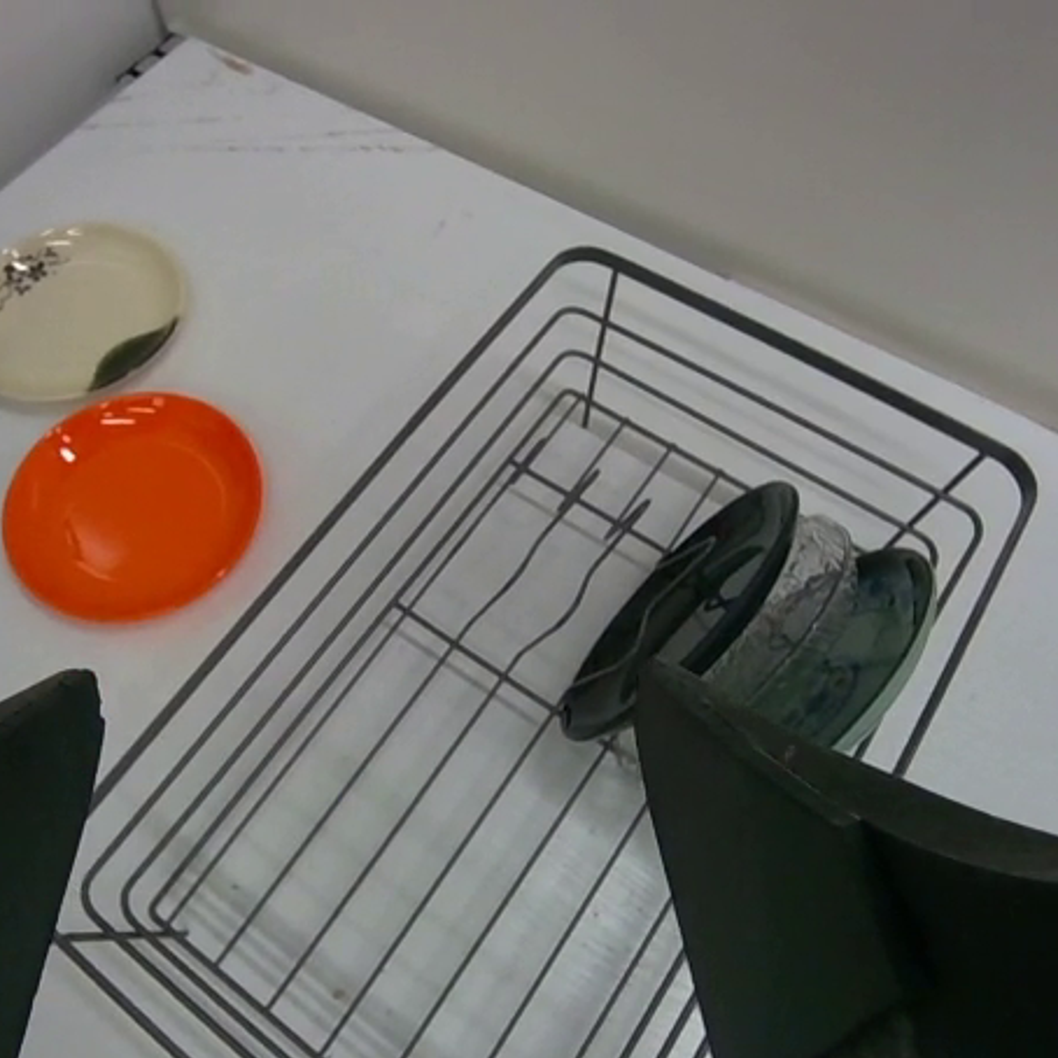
**Question:** Suppose the black plate located at (697,600) and a cup placed at the exact middle of the image trade positions. Which way does the black plate located at (697,600) travel, left or right?
A: left B: right
**Answer:** A

**Question:** For a grab at the centre of this view, which way would the grab be too far relative to the orange plate located at (131,506), right or left?
A: right B: left
**Answer:** A

